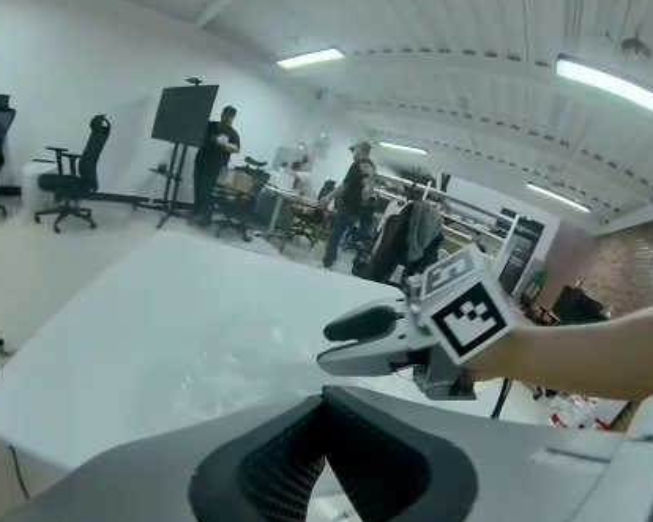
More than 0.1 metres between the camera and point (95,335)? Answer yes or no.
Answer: yes
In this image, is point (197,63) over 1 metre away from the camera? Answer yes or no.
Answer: yes
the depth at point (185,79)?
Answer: roughly 2.54 metres
